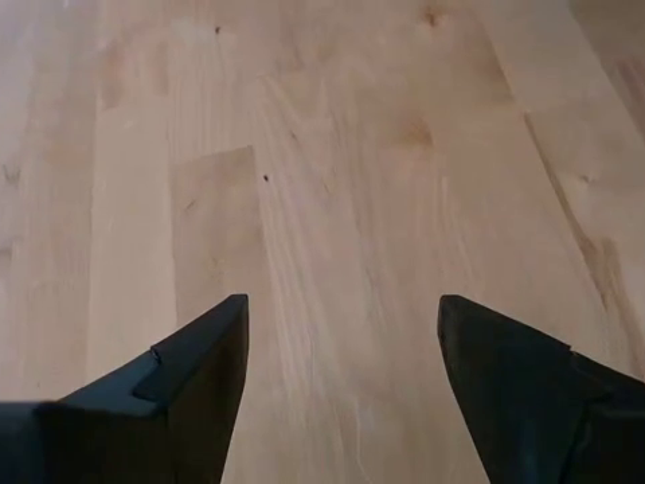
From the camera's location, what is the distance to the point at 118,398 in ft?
0.192

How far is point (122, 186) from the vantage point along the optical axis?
23.6 cm

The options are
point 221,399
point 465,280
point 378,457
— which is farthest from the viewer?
point 465,280

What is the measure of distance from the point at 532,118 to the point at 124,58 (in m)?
0.244

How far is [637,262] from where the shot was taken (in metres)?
0.192

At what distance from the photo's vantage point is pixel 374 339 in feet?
0.629

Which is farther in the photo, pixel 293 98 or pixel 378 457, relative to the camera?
pixel 293 98

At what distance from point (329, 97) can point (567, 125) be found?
122 mm

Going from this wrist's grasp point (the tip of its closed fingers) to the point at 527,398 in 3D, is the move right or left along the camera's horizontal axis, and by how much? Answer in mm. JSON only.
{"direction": "right", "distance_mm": 28}

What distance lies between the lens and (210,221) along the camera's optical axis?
22.2 cm

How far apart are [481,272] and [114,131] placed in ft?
0.709

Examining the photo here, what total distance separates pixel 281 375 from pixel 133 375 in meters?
0.131

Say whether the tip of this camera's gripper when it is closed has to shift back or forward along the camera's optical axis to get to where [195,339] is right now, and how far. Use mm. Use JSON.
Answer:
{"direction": "back", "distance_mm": 31}

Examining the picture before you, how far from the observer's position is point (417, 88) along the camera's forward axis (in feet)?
0.782

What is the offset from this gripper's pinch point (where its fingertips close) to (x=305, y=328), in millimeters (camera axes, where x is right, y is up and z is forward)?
(-13, -19, 87)

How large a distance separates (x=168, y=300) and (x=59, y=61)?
19.1 cm

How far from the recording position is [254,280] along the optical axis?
0.208 metres

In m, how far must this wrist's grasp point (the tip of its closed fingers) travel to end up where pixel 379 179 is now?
0.124

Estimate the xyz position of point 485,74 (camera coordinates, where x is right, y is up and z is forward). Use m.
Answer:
(0.087, 0.090, 0.237)

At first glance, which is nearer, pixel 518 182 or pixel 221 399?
pixel 221 399

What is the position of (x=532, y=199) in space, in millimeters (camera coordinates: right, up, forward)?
(98, 20, 208)

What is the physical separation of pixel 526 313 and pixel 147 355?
0.165 m

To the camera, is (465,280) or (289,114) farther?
(289,114)

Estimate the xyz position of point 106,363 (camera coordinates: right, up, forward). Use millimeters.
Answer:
(-102, -58, 200)

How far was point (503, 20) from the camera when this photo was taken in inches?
9.81

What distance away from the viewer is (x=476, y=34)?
0.248 metres

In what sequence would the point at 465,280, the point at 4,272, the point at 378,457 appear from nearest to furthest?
the point at 378,457 < the point at 465,280 < the point at 4,272
